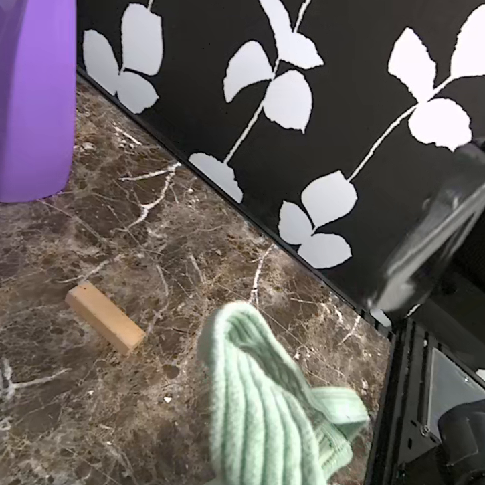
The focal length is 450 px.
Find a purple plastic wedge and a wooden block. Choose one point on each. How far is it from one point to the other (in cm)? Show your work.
Purple plastic wedge: pixel (3, 106), depth ≈ 39.3 cm
Wooden block: pixel (97, 310), depth ≈ 42.2 cm
Gap across the image ≈ 18.0 cm
Depth gap = 42.2 - 39.3 = 2.9 cm
Distance = √(gap across the image² + depth gap²) = √(18.0² + 2.9²) = 18.2 cm
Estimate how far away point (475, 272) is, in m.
0.189
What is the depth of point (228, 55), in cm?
66.2
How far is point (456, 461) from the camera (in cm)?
44.4
